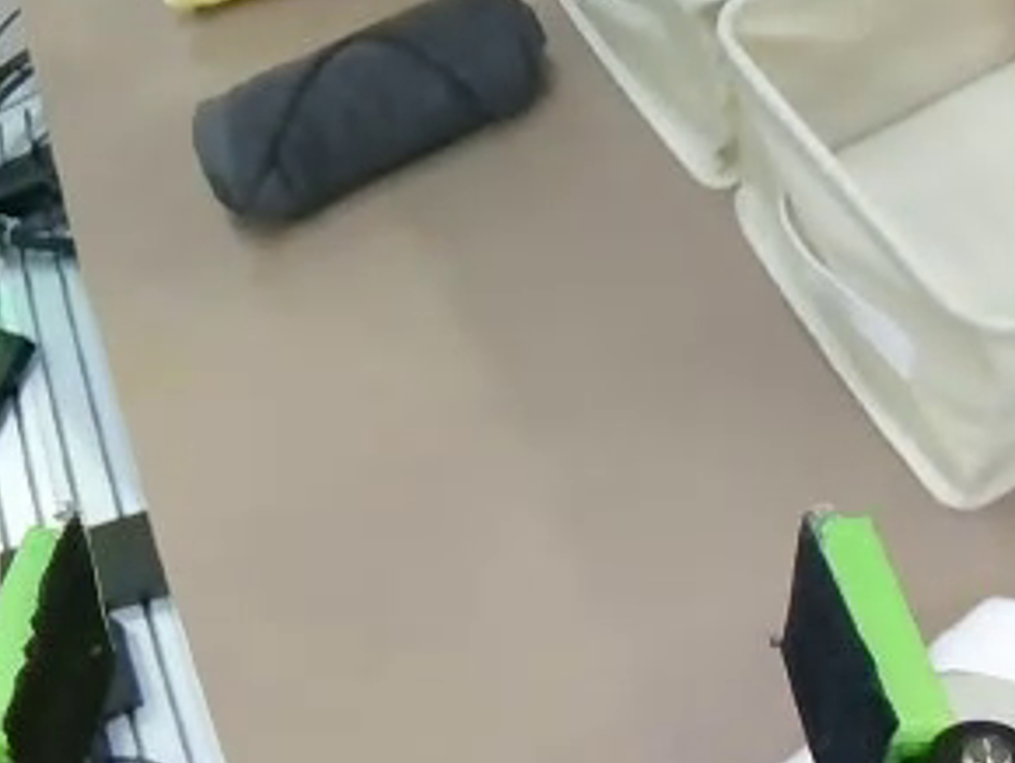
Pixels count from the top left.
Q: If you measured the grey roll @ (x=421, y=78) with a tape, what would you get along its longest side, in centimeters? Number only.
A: 20.8
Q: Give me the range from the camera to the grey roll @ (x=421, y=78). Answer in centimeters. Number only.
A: 71.3
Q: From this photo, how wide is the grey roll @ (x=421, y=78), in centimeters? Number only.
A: 7.8
